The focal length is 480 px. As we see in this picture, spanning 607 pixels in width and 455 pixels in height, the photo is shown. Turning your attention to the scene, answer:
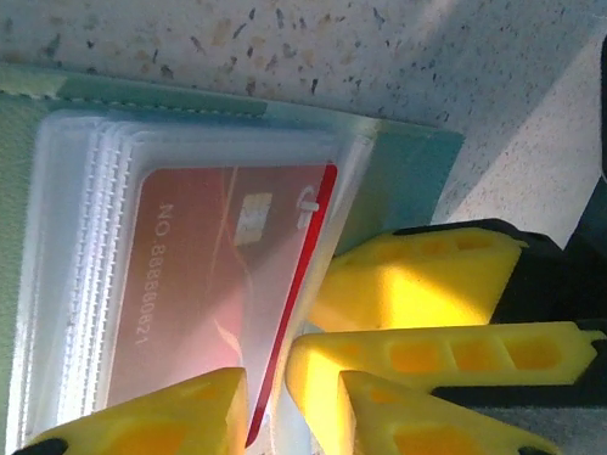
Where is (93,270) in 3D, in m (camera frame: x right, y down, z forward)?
(-0.033, 0.007, 0.072)

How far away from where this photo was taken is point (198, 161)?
78 mm

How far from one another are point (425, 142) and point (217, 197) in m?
0.09

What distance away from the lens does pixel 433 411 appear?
73mm

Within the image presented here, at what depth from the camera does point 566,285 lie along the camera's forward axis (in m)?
0.14

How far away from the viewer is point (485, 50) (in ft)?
0.57

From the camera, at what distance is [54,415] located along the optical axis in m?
0.08

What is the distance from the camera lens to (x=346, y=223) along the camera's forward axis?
0.461 feet

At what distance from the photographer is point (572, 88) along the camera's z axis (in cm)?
29.1

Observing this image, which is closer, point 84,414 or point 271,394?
point 84,414

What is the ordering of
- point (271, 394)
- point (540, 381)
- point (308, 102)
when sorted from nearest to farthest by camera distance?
point (540, 381) → point (308, 102) → point (271, 394)

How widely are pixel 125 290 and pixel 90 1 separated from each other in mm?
44

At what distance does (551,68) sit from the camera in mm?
244

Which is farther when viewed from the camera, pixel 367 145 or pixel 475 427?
pixel 367 145

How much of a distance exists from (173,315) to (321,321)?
66 millimetres

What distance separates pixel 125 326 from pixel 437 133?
0.398 feet

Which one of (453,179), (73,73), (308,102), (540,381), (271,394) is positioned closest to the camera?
(73,73)

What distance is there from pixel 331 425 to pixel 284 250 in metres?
0.04

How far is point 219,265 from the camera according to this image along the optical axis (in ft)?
0.30

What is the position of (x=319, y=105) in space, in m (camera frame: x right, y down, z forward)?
(0.004, -0.030, 0.116)

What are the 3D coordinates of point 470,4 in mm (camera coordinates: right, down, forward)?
(53, -71, 151)

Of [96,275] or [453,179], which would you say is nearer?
[96,275]

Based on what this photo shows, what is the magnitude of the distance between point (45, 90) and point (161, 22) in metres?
0.02
